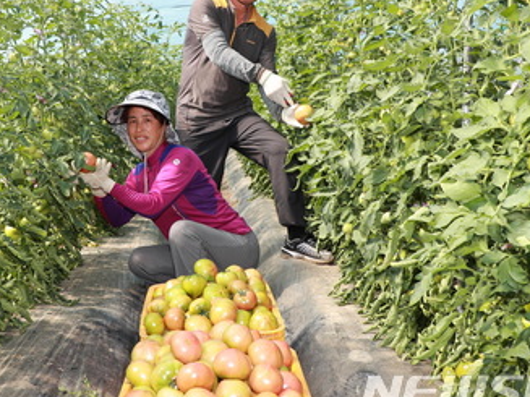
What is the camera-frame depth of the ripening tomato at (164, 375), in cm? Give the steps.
Edge pixels: (151, 387), (182, 364)
Real span across the view ~ 11.5 cm
Span in pixels = sqrt((182 - 151)**2 + (387 - 364)**2) = 39 px
Focal length ~ 680 px
Distance from the camera = focal length * real span / span in pixels = 680 * 11.5 / 39 = 200.5 cm
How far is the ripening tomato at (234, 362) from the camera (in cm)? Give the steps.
Edge pixels: (212, 364), (251, 364)
Real span across the view ~ 11.7 cm
Span in pixels = 251 - 212 = 39 px
Distance from the camera = focal length * real span / span in pixels = 680 * 11.7 / 39 = 204.0 cm
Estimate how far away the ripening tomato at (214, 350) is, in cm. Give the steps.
Edge pixels: (220, 340), (201, 360)
Real span across the view ~ 9.0 cm
Span in pixels = sqrt((220 - 201)**2 + (360 - 340)**2) = 28 px
Distance from the camera = focal length * real span / span in pixels = 680 * 9.0 / 28 = 218.6 cm
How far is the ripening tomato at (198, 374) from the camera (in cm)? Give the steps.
Edge pixels: (175, 377), (216, 377)
Real span across the view ~ 11.8 cm
Span in pixels = 216 - 175 = 41 px
Distance from the camera = focal length * real span / span in pixels = 680 * 11.8 / 41 = 195.7 cm
